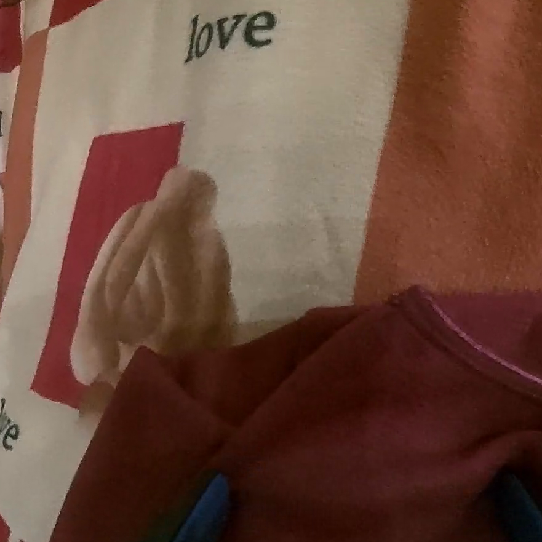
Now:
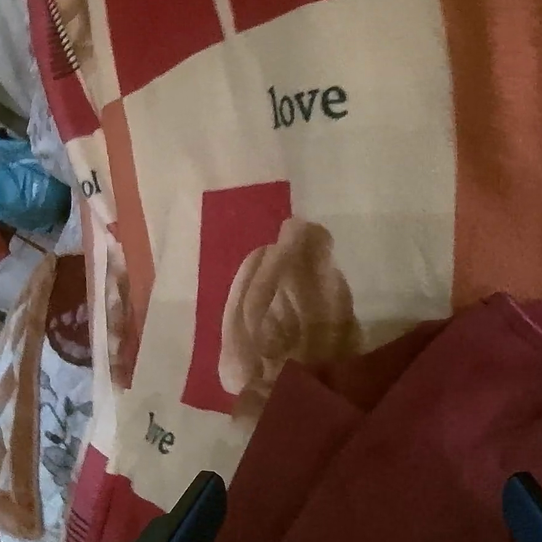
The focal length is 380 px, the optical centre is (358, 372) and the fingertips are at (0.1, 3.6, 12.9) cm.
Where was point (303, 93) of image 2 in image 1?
[228, 18]
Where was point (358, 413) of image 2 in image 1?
[215, 422]
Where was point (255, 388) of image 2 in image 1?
[107, 379]
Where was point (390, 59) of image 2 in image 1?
out of view
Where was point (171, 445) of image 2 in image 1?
[15, 440]
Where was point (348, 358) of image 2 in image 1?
[216, 350]
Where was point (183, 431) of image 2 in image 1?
[27, 424]
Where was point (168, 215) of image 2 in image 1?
[54, 164]
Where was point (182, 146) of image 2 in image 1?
[88, 83]
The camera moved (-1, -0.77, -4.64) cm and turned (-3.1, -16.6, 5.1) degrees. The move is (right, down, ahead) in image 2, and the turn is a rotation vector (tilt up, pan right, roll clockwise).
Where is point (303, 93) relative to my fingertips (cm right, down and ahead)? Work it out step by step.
Match in image 1: (228, 18)
Lens distortion: too large to triangulate
Depth by eye ~ 15.1 cm
Right of the camera ~ -2.7 cm
Down from the camera ~ -14.0 cm
Offset = (right, down, depth) - fingertips = (-2.7, -14.0, 15.1) - (0.1, 3.6, 12.9) = (-2.8, -17.6, 2.2) cm
Between the fingers? no
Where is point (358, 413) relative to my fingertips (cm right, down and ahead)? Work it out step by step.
Match in image 1: (215, 422)
Lens distortion: too large to triangulate
Depth by eye ~ 17.5 cm
Right of the camera = (x - centre x) * depth / focal length = (358 - 358) * 17.5 / 380 = 0.0 cm
Down from the camera = (y - centre y) * depth / focal length = (413 - 372) * 17.5 / 380 = 1.9 cm
Offset = (right, down, depth) - fingertips = (0.0, 1.9, 17.5) - (0.1, 3.6, 12.9) = (-0.1, -1.7, 4.6) cm
Between the fingers? no
